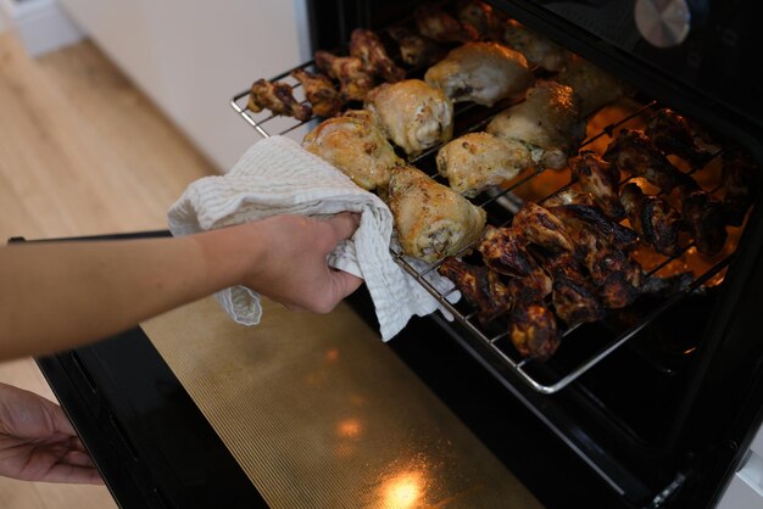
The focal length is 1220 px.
[request] What's the length of the vector from the folded cloth @ (307, 195) to the surface at (742, 302)?
[A] 39.2 centimetres
[B] 24.1 centimetres
[C] 9.1 centimetres
[D] 14.8 centimetres
[reply] A
[request] Which one is closer up, the folded cloth @ (307, 195) or the browned chicken piece @ (480, 73)?
[A] the folded cloth
[B] the browned chicken piece
[reply] A
[request] How far does the camera sit from the surface at (742, 302)?
[A] 313.2 centimetres
[B] 179.4 centimetres
[C] 102.7 centimetres
[D] 58.8 centimetres
[reply] C
[request] Need depth of the surface at (133, 287) from the camera.
[A] 67.0 centimetres
[B] 100.4 centimetres
[reply] B
